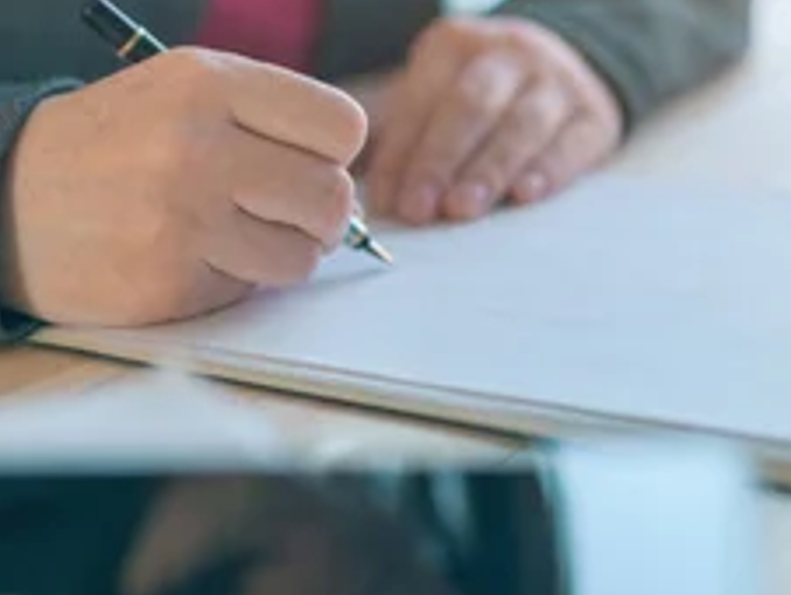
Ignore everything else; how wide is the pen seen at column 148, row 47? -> 10 millimeters
